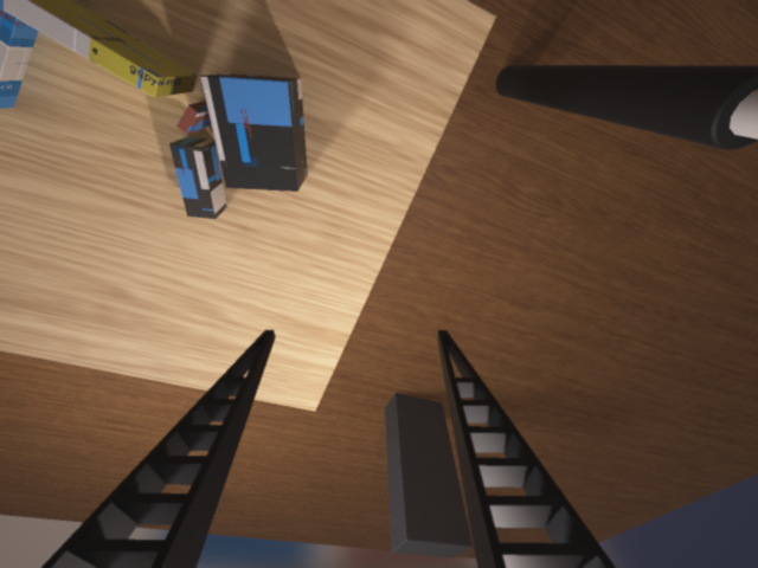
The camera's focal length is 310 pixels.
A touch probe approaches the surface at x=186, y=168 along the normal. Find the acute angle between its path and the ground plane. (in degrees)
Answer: 90
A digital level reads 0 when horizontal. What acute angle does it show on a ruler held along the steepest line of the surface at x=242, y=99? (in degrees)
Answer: 0
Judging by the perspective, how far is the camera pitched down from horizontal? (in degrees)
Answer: 55
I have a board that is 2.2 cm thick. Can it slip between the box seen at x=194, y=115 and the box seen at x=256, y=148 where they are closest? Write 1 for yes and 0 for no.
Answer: 0
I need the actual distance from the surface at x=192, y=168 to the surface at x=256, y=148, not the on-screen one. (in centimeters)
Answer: 10.2
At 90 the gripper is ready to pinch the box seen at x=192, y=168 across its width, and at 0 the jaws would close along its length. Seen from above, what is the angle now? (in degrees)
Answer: 83
